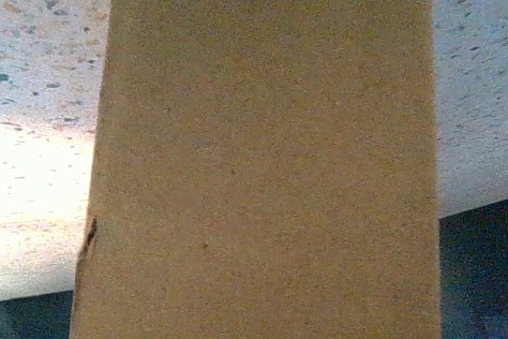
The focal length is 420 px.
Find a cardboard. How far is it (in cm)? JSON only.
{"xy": [254, 333], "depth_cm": 5.2}
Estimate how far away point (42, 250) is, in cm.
32.1
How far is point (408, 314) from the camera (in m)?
0.051
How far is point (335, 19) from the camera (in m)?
0.055
